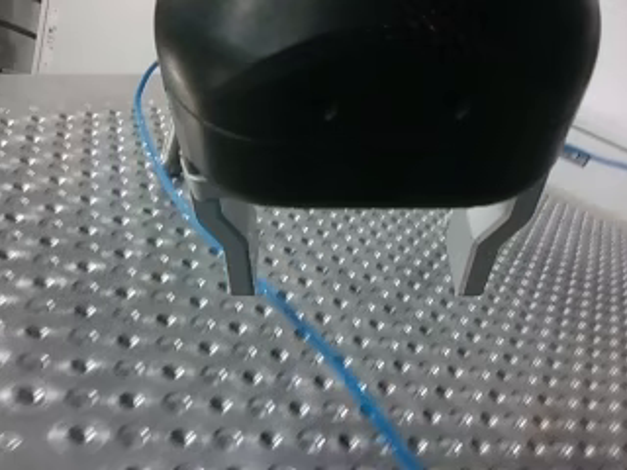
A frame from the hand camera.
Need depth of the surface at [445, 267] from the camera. 14.3 inches
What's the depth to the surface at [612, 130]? 45.5 inches
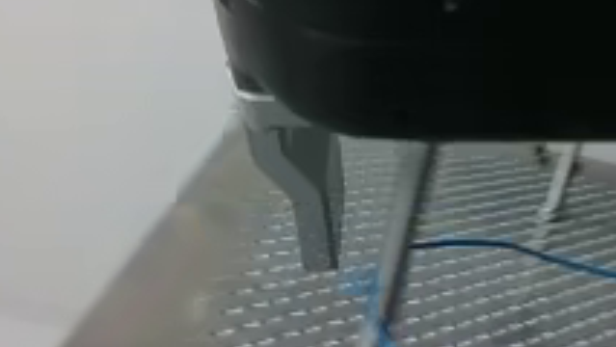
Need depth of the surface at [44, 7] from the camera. 51.3 inches
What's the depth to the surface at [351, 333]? 17.8 inches
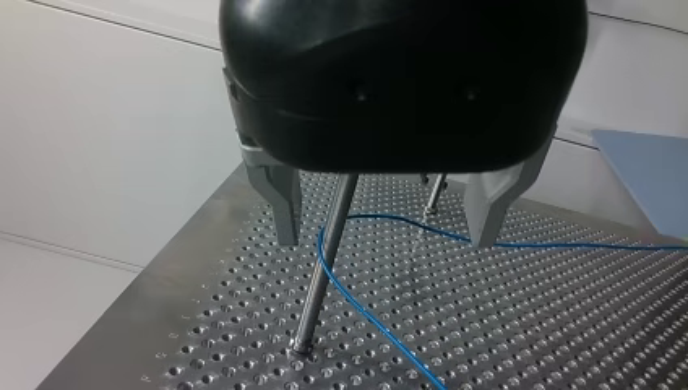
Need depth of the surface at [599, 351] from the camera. 17.2 inches
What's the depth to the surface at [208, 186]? 52.0 inches
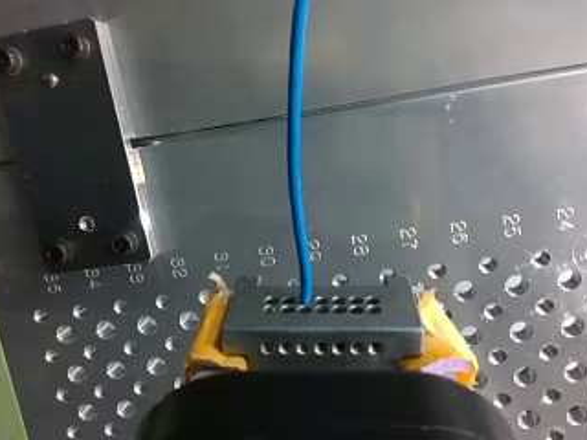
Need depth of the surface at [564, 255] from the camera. 8.4 inches
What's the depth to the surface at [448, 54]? 8.1 inches
